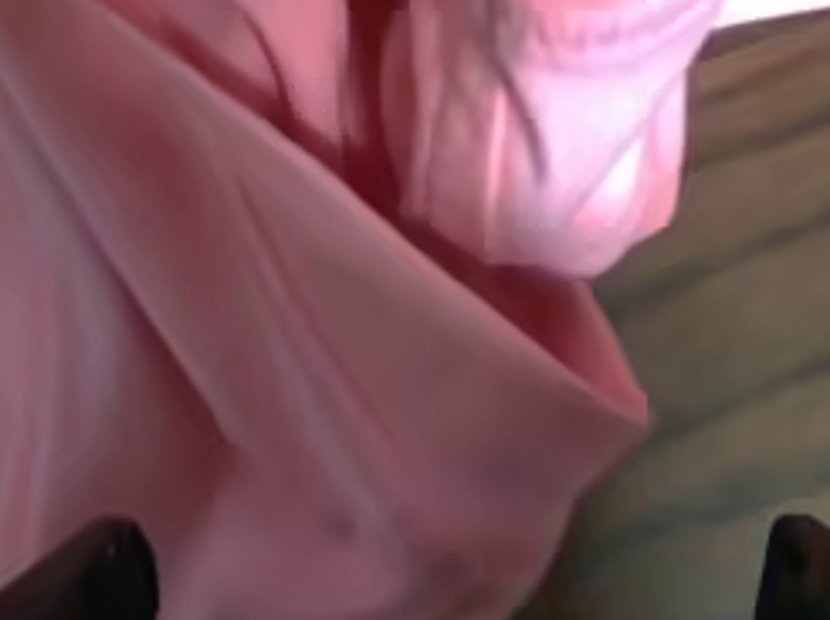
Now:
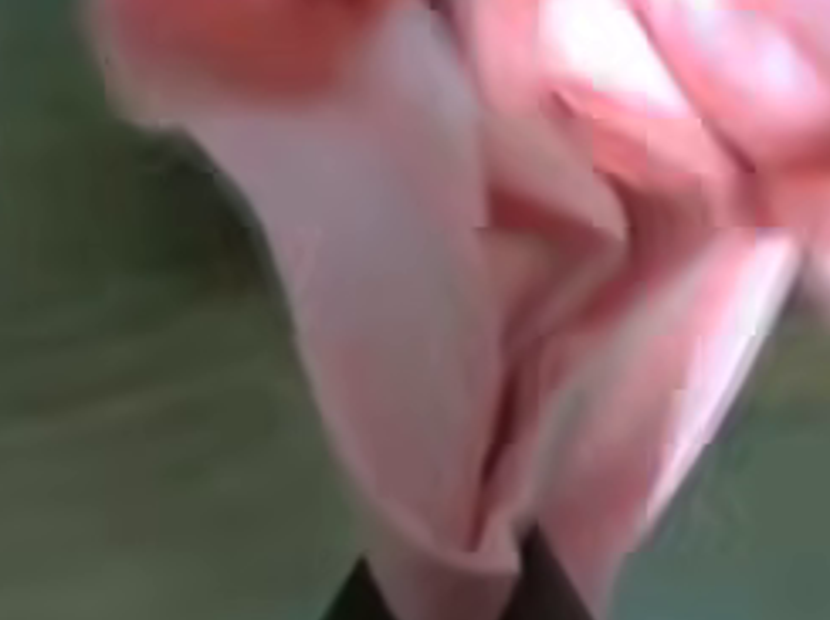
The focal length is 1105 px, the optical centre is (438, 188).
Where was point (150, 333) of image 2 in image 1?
out of view
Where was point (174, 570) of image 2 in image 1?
out of view
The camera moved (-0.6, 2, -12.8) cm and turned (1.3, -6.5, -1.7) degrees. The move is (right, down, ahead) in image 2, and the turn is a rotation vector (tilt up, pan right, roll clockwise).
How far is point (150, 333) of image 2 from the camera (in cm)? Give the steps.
Match in image 1: out of view, so can't triangulate
Depth ≈ 24.8 cm
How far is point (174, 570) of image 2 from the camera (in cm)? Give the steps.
Match in image 1: out of view, so can't triangulate
Depth ≈ 23.4 cm
